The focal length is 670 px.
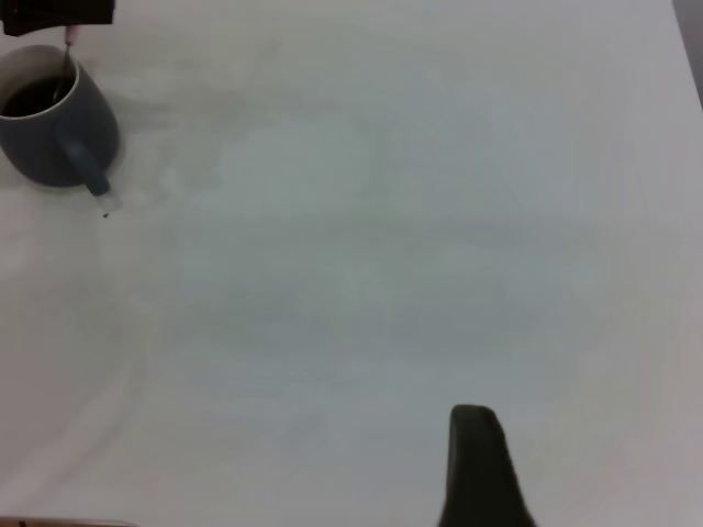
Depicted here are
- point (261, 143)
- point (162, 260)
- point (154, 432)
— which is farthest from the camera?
point (261, 143)

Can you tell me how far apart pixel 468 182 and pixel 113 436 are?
0.334 metres

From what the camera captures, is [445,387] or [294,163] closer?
[445,387]

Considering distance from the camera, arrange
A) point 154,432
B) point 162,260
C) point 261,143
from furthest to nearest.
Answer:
point 261,143 > point 162,260 > point 154,432

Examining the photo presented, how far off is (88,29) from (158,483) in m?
0.433

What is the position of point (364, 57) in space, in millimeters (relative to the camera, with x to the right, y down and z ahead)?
(17, -196, 622)

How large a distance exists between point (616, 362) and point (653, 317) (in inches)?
1.90

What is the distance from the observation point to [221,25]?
640 mm

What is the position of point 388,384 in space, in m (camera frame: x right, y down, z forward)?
(0.030, 0.083, 0.476)

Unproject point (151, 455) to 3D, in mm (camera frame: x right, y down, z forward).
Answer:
(-131, 126, 454)

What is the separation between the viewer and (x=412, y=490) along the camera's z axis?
443 millimetres

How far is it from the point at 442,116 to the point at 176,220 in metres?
0.245

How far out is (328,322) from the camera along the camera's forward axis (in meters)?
0.499

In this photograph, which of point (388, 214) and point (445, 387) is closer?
point (445, 387)

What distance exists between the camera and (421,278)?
51.5cm

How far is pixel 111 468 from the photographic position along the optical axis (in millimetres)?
450

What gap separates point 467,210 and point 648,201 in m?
0.147

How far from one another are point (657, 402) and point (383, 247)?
0.225 m

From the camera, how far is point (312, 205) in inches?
21.52

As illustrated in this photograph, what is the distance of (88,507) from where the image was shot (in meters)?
0.438

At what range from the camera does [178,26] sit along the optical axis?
2.098 feet

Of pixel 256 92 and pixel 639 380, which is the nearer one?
pixel 639 380

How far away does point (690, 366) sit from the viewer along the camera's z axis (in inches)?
19.00
